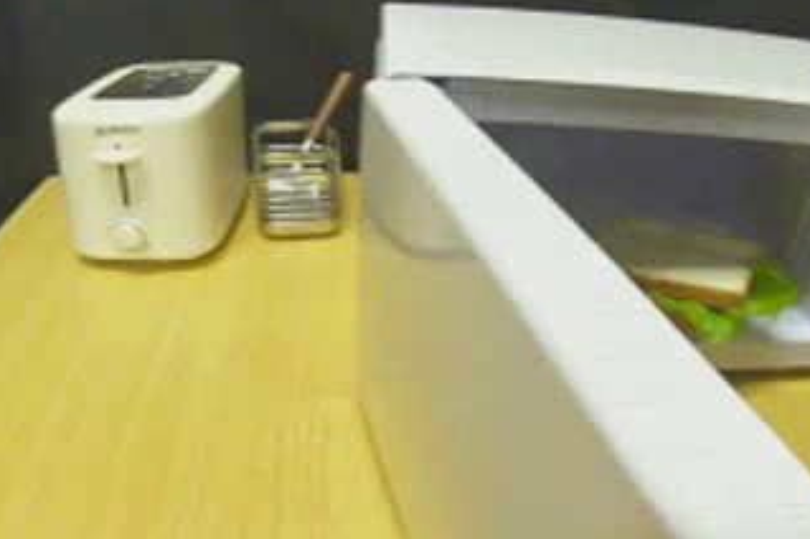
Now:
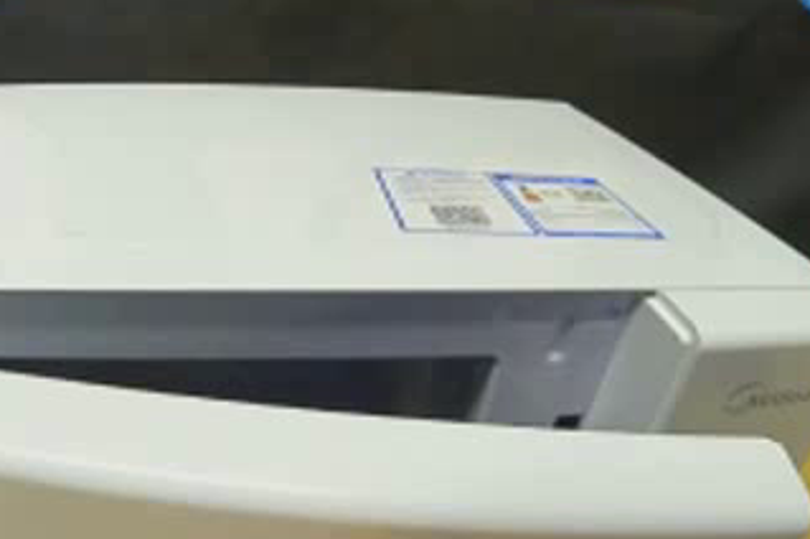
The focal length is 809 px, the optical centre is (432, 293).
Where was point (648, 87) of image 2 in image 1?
out of view
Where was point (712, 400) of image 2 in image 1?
out of view
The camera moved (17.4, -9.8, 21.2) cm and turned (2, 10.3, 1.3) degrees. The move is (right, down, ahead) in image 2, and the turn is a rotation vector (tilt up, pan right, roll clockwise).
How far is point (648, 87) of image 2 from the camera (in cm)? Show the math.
Match in image 1: out of view, so can't triangulate
Depth by eye ≈ 63.7 cm
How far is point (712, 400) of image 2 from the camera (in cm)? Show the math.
Match in image 1: out of view, so can't triangulate
Depth by eye ≈ 21.8 cm
